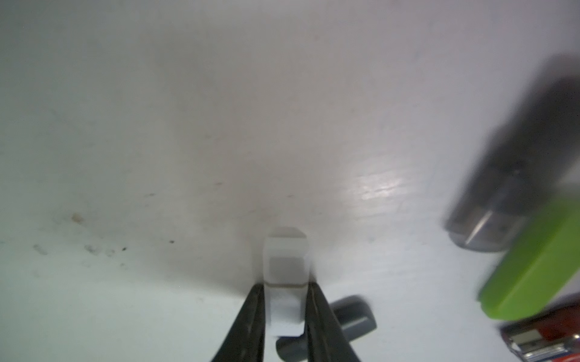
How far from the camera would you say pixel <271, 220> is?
0.078 m
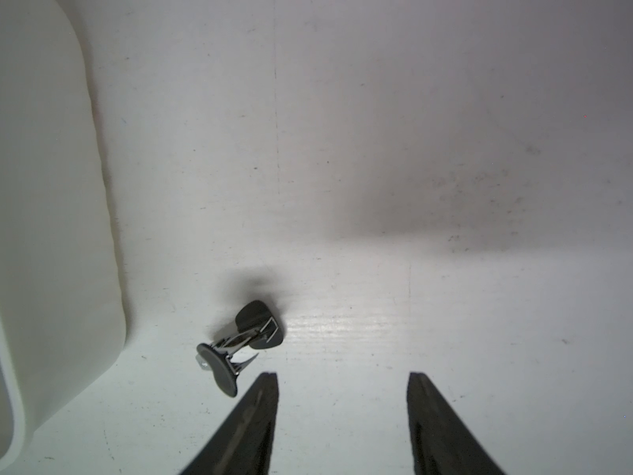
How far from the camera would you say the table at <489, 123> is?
0.118 m
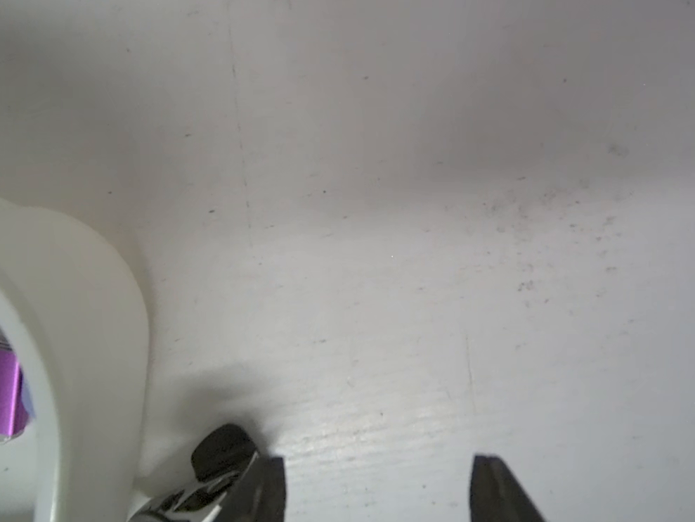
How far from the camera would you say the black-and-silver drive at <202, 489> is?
0.176 m
